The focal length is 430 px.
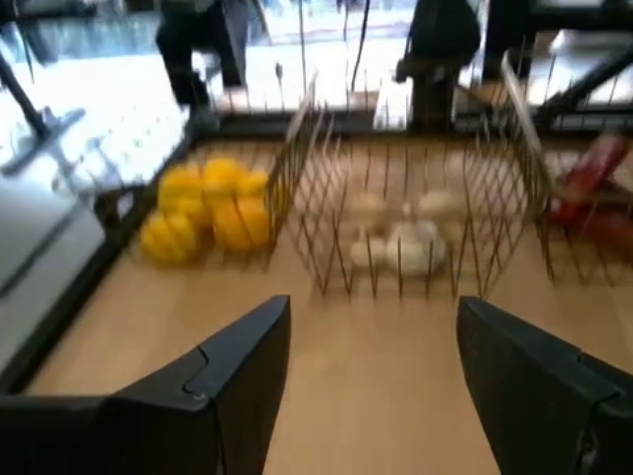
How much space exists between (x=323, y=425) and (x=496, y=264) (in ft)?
0.745

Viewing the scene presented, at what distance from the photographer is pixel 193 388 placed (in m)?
0.063

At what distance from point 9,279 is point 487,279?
6.769ft

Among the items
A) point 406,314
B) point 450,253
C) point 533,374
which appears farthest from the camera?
point 450,253

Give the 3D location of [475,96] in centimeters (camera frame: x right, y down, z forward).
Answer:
(23.1, -20.4, 60.9)

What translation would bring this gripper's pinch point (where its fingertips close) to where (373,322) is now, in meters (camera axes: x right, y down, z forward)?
(0.038, 0.058, 0.279)

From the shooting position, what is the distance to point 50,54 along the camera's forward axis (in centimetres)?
369.6

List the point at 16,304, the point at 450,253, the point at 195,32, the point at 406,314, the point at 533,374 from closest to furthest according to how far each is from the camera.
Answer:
the point at 533,374 → the point at 406,314 → the point at 450,253 → the point at 16,304 → the point at 195,32

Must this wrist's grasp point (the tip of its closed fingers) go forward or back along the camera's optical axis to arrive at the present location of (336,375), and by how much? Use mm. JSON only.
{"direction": "forward", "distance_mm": 245}

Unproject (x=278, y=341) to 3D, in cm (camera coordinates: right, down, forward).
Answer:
(-0.8, 2.3, 9.6)

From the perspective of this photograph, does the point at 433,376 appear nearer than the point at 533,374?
No

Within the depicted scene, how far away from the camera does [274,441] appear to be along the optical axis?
1.057ft

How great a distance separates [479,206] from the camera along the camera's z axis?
48.1 centimetres

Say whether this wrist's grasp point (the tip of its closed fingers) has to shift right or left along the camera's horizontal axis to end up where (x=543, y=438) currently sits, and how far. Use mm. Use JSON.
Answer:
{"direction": "right", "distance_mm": 23}

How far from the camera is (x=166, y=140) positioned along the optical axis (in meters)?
0.665

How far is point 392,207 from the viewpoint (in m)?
0.499

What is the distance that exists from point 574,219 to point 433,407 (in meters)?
0.244

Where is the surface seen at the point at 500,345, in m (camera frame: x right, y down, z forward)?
(0.036, 0.021, 0.082)

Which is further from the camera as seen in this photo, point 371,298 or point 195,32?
point 195,32

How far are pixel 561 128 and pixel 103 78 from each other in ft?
12.280

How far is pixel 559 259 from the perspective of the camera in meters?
0.408

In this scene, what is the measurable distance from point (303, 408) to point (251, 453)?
0.895 feet

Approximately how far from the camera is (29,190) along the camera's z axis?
7.786ft

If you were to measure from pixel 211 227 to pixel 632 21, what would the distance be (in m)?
0.788

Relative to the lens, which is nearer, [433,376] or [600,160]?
[433,376]

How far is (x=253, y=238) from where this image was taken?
46.1 cm

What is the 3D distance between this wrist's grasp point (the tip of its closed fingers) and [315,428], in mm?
250
